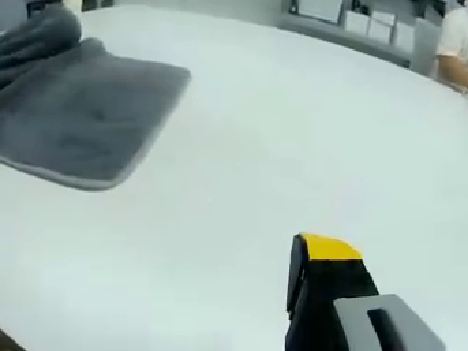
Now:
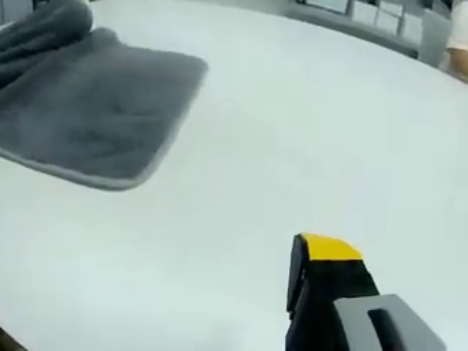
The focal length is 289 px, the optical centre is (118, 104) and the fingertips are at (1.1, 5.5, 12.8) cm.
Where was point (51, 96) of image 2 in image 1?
[38, 103]
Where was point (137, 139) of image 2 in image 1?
[116, 144]
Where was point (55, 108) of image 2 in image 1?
[40, 114]
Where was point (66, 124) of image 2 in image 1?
[50, 130]
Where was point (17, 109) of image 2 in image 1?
[4, 115]
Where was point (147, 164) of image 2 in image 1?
[125, 167]
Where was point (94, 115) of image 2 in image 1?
[77, 121]
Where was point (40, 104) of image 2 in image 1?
[26, 110]
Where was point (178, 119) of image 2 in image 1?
[156, 126]
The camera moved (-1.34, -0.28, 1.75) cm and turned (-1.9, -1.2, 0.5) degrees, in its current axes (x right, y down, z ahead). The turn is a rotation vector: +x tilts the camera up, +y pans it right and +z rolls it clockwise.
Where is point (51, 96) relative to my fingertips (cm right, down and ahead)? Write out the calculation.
Match in image 1: (38, 103)
Lens distortion: small
Corrected for the turn = (38, 103) rotated by (1.9, 1.2, -0.5) degrees = (44, 94)
Disparity in x = 44 - 51 = -7 px, too small to triangulate
Depth by eye: about 35.3 cm
Right of the camera: about -8.4 cm
Down from the camera: about -1.0 cm
From the fingertips = (right, down, depth) - fingertips = (-8.4, -1.0, 35.3) - (1.1, 5.5, 12.8) = (-9.5, -6.5, 22.5) cm
If I closed now, would that point be between the fingertips? no
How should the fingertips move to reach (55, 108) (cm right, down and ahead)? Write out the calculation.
Match in image 1: (40, 114)
Lens distortion: small
Corrected for the turn = (40, 114) rotated by (1.9, 1.2, -0.5) degrees = (47, 105)
Disparity in x = 47 - 55 = -8 px, too small to triangulate
Depth by eye: about 32.9 cm
Right of the camera = (x - centre x) * depth / focal length = (55 - 118) * 32.9 / 289 = -7.2 cm
Down from the camera = (y - centre y) * depth / focal length = (108 - 104) * 32.9 / 289 = 0.5 cm
From the fingertips = (right, down, depth) - fingertips = (-7.2, 0.5, 32.9) - (1.1, 5.5, 12.8) = (-8.3, -5.0, 20.1) cm
If I closed now, would that point be between the fingertips? no
